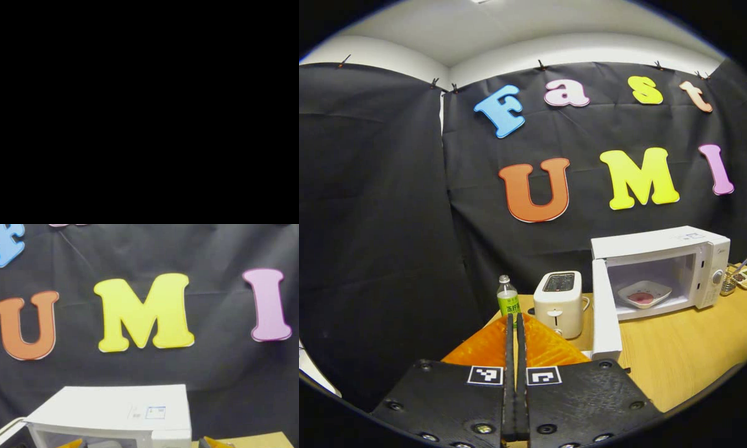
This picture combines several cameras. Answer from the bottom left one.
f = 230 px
Is the point at column 162, row 285 further away from the camera than the microwave near column 118, row 410? Reply YES or NO.
YES

Does the point at column 171, row 427 lie farther from the camera than the point at column 243, row 434? Reply YES or NO.
NO

Ranking the point at column 289, row 447 and the point at column 160, row 268 by distance from the camera, which comes out farther?
Of the point at column 289, row 447 and the point at column 160, row 268, the more distant from the viewpoint is the point at column 160, row 268.

What depth does the camera see the point at column 215, row 416 at? I need it in centimetres. Roughly is fine.
The point at column 215, row 416 has a depth from the camera of 79 centimeters.

